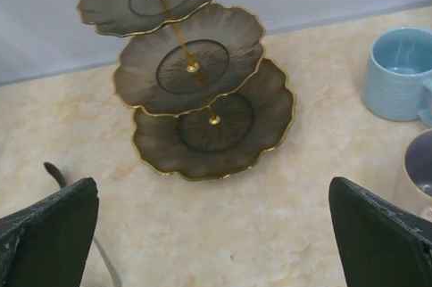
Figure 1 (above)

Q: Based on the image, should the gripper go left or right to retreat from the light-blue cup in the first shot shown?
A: left
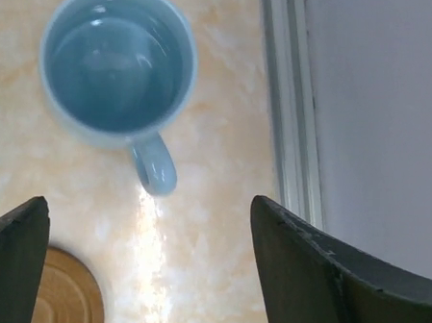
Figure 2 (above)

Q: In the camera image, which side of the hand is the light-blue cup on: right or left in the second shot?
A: left
